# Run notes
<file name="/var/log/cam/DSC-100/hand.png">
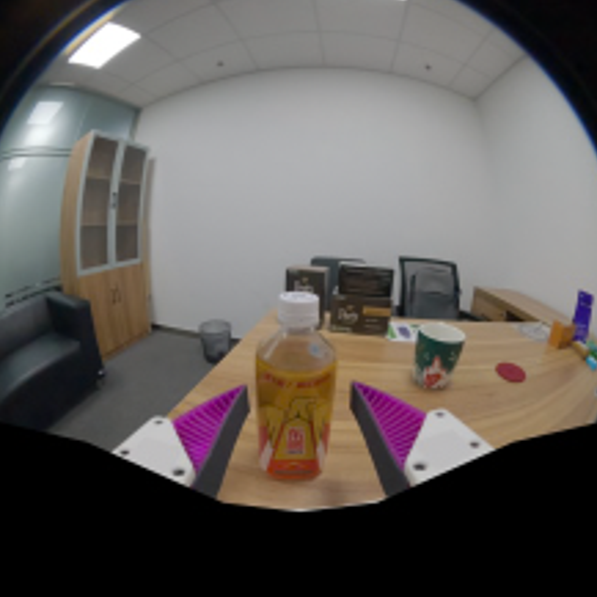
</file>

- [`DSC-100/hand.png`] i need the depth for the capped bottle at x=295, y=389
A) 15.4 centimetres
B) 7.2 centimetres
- A)
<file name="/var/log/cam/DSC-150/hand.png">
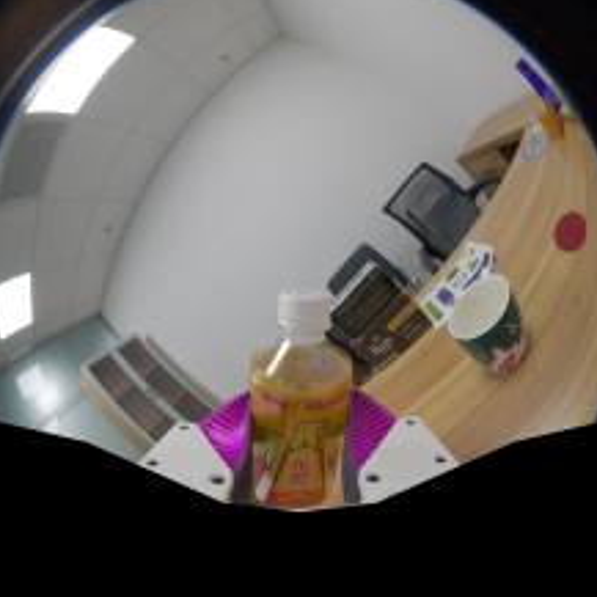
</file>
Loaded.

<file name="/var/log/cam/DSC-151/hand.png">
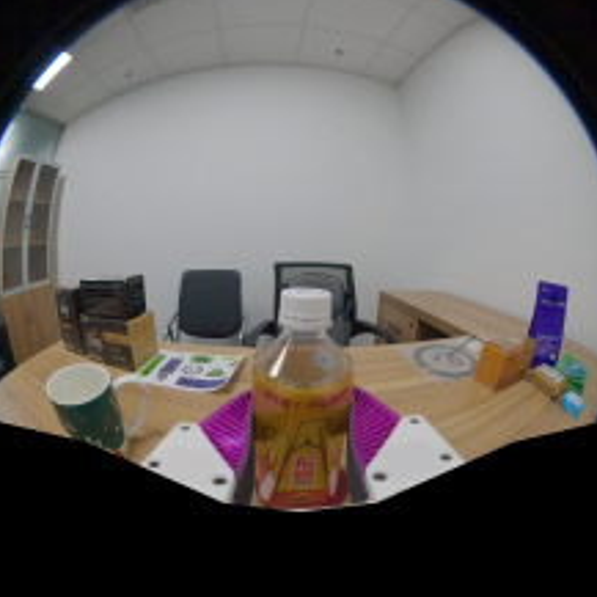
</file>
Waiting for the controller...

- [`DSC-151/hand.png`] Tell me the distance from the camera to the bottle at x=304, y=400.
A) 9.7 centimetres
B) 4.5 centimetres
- A)
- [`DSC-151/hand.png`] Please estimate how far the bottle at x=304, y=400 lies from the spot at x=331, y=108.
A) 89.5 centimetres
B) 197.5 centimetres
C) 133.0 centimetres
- B)
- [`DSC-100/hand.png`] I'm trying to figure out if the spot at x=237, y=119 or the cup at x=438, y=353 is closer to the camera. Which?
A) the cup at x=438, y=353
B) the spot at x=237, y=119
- A)
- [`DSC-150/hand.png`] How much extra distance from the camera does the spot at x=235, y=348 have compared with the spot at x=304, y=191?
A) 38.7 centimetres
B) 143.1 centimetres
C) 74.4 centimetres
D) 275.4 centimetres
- A)
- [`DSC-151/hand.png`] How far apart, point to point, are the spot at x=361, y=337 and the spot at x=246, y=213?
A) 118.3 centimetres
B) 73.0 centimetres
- A)
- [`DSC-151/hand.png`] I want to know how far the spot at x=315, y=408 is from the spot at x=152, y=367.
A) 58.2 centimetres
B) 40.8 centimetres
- B)
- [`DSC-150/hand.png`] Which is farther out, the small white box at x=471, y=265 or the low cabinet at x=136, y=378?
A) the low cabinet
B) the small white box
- A)
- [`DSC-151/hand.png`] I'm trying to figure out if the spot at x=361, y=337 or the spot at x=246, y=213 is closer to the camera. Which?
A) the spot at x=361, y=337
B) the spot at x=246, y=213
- B)
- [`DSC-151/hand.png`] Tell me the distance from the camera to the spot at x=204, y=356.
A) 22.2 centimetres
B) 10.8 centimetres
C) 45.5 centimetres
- C)
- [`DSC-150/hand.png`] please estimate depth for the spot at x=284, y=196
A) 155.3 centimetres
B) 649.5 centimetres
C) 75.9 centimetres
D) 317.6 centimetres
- A)
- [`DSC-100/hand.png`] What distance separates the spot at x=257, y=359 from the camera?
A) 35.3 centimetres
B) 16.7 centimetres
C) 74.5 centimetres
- B)
